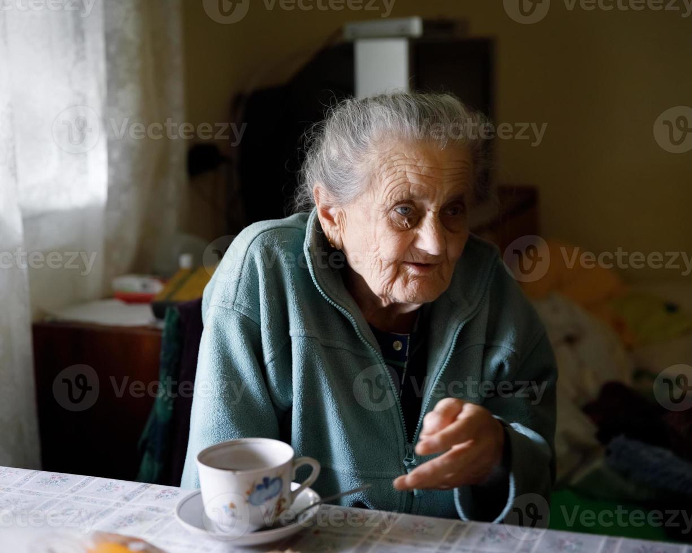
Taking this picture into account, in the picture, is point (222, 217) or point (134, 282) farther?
point (222, 217)

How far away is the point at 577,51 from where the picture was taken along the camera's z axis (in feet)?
11.5

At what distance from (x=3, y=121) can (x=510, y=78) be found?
8.41ft

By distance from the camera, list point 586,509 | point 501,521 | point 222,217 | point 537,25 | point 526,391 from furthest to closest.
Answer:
point 537,25 > point 222,217 > point 586,509 > point 526,391 > point 501,521

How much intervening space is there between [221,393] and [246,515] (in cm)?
32

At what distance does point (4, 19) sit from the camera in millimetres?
1635

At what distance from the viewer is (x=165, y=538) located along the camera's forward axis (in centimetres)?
80

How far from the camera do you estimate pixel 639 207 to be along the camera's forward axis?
3.56m

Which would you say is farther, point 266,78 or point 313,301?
point 266,78

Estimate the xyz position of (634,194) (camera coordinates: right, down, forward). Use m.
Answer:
(1.32, -0.37, 3.55)

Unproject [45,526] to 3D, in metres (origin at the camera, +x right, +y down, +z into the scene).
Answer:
(-0.32, 0.27, 0.82)

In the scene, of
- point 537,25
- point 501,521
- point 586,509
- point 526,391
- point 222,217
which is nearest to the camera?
point 501,521

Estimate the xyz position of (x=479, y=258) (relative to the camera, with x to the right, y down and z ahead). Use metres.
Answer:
(0.22, -0.03, 1.28)

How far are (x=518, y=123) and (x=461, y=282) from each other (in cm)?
259

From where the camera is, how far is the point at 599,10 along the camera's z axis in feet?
11.3

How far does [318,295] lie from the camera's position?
118cm

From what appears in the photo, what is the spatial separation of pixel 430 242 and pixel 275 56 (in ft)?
7.94

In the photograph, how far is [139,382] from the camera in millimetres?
1799

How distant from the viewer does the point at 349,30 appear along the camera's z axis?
2.67m

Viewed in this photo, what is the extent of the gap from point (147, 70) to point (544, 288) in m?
1.63

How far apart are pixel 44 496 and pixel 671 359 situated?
2.36 m

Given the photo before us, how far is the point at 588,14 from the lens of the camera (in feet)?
11.3

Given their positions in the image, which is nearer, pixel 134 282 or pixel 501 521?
pixel 501 521
